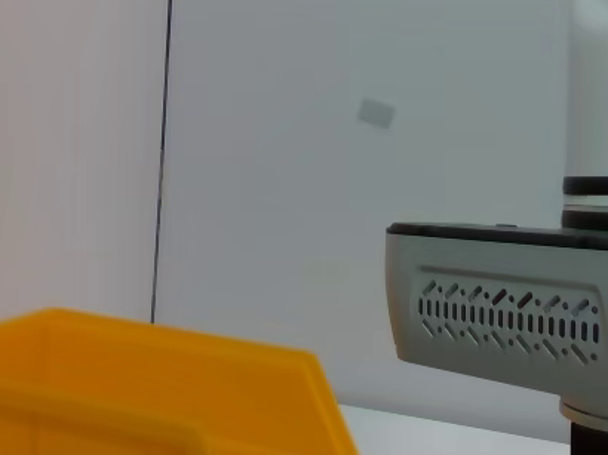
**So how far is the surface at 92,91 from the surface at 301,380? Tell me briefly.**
Best guess: 0.343 m.

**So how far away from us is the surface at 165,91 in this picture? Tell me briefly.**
Somewhere near 0.842 m.

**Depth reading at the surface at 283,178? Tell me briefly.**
It's roughly 0.818 m from the lens.

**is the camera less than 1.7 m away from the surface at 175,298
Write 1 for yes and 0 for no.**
1

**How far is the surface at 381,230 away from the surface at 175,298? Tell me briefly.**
The distance is about 0.213 m.

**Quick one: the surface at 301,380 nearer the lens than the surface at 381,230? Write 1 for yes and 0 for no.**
1

